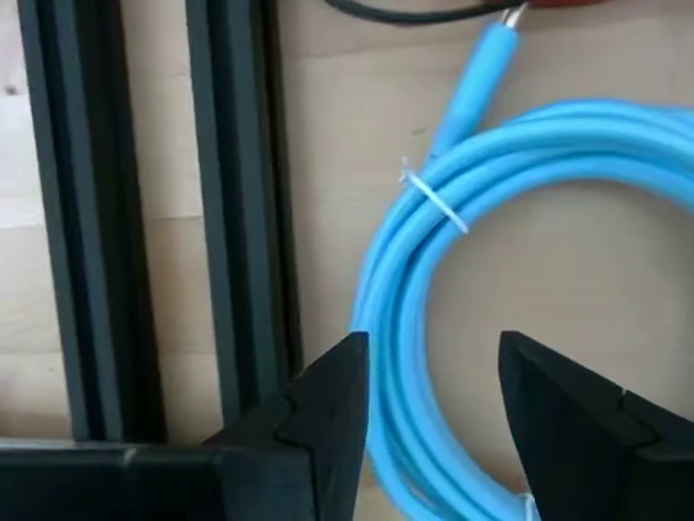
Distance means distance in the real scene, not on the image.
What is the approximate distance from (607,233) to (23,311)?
0.19 m

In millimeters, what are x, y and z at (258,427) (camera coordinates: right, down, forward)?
(-12, 23, 65)

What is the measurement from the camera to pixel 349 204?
14.9cm

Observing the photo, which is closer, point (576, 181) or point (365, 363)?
point (365, 363)

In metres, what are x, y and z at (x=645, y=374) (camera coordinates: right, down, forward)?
(0.089, 0.034, 0.131)

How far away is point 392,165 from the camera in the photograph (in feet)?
0.47

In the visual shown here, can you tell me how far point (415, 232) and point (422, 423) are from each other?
54 millimetres

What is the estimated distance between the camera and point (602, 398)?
0.07m

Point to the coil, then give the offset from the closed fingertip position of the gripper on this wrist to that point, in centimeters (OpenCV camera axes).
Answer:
[407,361], offset (-0.3, 0.8, 2.2)

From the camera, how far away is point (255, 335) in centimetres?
14.1

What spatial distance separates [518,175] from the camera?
0.383ft

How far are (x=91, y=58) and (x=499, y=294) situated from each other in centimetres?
13.9

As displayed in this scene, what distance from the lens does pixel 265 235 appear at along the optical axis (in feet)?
0.45

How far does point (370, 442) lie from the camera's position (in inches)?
5.29

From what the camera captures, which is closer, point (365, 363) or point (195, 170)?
point (365, 363)

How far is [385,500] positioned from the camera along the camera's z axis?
0.15m

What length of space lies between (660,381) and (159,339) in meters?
0.16
